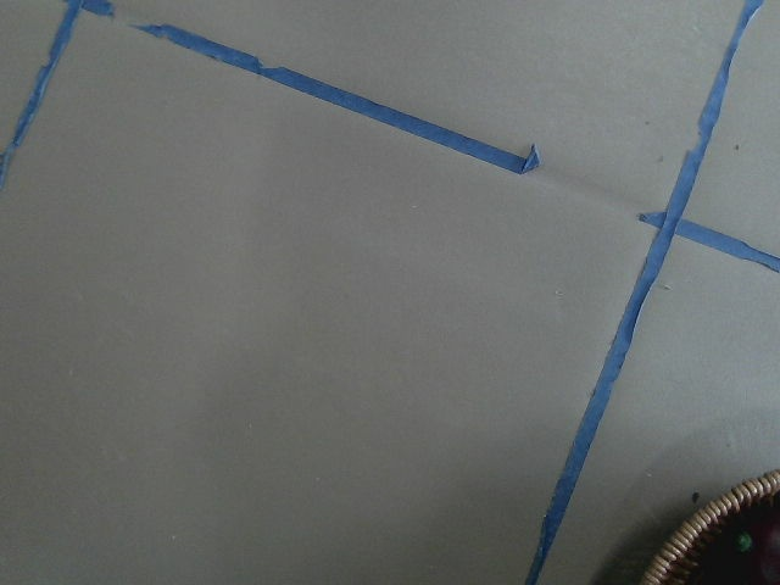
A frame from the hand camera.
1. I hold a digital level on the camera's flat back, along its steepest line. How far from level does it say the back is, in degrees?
Approx. 4 deg
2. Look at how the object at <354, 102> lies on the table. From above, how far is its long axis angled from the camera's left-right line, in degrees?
Approx. 20 deg
